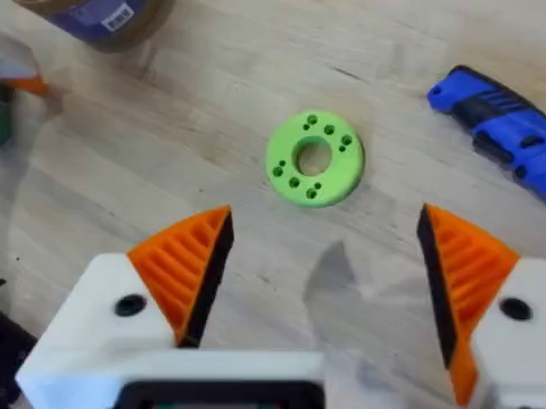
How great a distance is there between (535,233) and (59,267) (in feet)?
1.522

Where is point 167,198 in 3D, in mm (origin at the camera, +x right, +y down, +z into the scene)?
(-107, -7, 437)

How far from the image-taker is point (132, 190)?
452 mm

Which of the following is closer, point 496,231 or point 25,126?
point 496,231

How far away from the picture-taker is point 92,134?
1.571 feet

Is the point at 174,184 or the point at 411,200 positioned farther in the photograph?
the point at 174,184

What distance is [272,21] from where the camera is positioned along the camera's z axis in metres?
0.433

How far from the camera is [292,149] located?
382 millimetres

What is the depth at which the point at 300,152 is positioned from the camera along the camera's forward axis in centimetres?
39.6

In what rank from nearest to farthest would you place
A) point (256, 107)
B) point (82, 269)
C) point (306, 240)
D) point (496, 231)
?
point (496, 231) < point (306, 240) < point (256, 107) < point (82, 269)

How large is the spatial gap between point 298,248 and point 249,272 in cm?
5.2

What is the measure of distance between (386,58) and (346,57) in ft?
0.127

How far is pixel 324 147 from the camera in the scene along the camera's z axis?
1.280 feet

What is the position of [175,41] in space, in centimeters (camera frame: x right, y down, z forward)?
(-10.6, -18.0, 46.6)

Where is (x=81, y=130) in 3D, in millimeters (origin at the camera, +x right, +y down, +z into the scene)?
(-213, -84, 485)

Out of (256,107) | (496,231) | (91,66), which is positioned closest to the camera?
(496,231)

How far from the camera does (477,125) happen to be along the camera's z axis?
32.5cm

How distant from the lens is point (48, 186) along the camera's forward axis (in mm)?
486

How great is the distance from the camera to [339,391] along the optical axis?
35.6 centimetres

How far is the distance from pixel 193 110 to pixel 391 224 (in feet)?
0.773

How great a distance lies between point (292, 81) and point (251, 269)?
19.0 cm

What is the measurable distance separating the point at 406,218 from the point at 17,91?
0.475m

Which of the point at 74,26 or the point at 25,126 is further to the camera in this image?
the point at 25,126
